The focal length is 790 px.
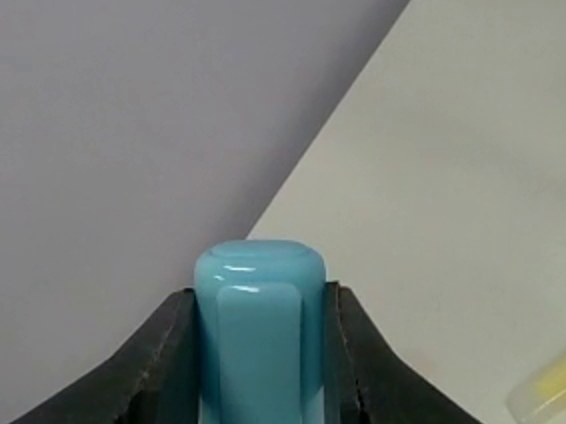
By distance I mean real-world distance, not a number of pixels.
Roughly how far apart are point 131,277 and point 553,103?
0.348 m

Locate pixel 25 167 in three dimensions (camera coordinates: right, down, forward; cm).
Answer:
(-18.2, -3.2, 56.0)

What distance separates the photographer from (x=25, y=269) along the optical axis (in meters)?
0.591

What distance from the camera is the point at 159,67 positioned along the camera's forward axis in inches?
22.79

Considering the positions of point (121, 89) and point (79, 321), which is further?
point (79, 321)

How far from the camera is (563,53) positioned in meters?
0.518

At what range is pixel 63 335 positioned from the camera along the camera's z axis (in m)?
0.632

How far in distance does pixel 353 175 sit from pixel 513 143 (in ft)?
0.428

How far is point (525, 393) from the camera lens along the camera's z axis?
430 mm

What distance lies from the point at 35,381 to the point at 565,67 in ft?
1.522

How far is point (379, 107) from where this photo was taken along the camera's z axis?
61.2 cm

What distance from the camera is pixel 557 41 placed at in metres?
0.525

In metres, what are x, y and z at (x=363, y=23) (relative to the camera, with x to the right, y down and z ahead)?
(0.066, -0.156, 0.652)

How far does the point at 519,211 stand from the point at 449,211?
51 mm

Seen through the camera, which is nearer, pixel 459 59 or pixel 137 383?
pixel 137 383

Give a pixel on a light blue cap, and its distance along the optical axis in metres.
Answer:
[255, 351], 0.138 metres

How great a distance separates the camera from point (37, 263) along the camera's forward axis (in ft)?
1.952

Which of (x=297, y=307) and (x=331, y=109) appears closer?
(x=297, y=307)
